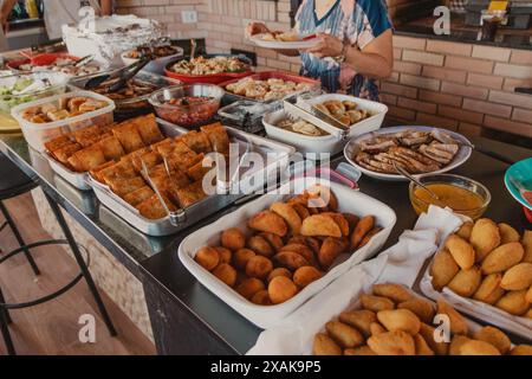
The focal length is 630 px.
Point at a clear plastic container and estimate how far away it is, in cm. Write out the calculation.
Location: (65, 124)
Edges: (21, 128), (114, 107)
Apparent span = √((114 - 21)² + (128 - 107)²) = 95 px
True span ≈ 22.0 cm
Depth = focal length × true span / apparent span = 630 × 22.0 / 95 = 145.9 cm
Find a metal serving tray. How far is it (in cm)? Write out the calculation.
Location: (206, 203)
Edges: (118, 214), (293, 151)
Apparent span = √((293 - 118)² + (214 - 151)²) = 186 px
True span ≈ 34.9 cm
Depth = focal length × true span / apparent span = 630 × 34.9 / 186 = 118.2 cm
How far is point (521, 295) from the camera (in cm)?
92.3
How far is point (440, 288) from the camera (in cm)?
96.4
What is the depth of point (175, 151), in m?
1.309
